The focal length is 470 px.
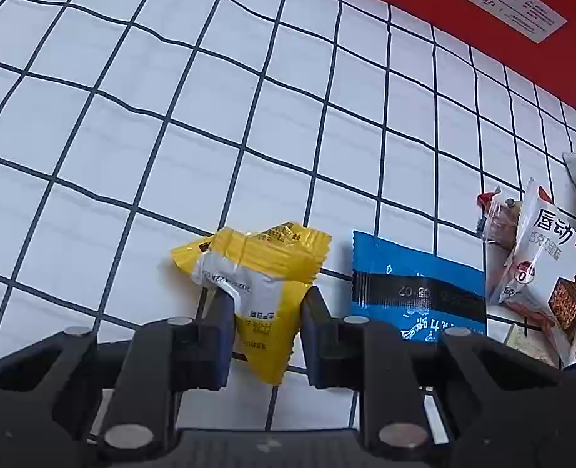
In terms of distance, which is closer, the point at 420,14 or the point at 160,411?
the point at 160,411

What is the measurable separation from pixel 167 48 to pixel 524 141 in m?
0.258

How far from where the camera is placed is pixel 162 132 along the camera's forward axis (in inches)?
8.04

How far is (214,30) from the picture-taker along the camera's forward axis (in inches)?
9.21

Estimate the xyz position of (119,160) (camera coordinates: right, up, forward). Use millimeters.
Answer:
(-73, 31, 192)

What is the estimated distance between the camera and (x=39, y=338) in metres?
0.157

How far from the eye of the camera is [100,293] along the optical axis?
0.565 ft

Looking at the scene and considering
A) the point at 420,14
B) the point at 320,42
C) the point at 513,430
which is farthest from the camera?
the point at 420,14

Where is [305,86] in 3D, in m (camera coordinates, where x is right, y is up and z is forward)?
(0.010, 0.080, 0.246)

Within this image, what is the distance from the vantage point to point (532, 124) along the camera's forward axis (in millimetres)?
327

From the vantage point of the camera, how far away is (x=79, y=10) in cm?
20.6

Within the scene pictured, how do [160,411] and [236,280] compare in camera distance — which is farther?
[236,280]

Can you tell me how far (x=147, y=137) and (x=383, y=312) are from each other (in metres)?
0.129

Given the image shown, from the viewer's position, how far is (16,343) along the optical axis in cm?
15.3

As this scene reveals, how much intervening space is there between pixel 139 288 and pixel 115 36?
128 mm

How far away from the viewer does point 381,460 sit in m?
0.060

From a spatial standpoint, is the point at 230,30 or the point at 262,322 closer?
the point at 262,322

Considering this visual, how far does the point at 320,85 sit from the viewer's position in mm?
250

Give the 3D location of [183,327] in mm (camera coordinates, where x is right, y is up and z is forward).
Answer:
(-23, -21, 103)

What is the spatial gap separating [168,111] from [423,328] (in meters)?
0.151

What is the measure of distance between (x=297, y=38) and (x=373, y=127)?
0.227 ft

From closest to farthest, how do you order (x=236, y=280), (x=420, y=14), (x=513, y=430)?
(x=513, y=430), (x=236, y=280), (x=420, y=14)

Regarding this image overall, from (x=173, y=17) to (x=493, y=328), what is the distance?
0.811 feet
